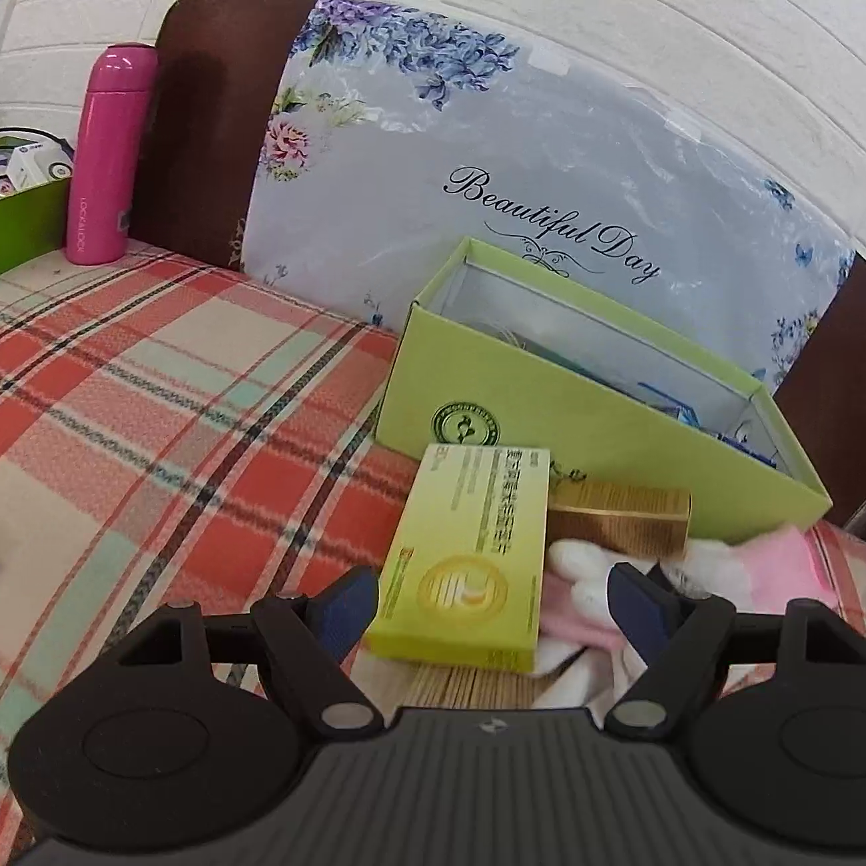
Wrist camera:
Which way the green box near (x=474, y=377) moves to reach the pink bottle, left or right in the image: left.
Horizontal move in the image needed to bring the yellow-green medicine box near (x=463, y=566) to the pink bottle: left.
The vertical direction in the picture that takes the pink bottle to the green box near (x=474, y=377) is down.
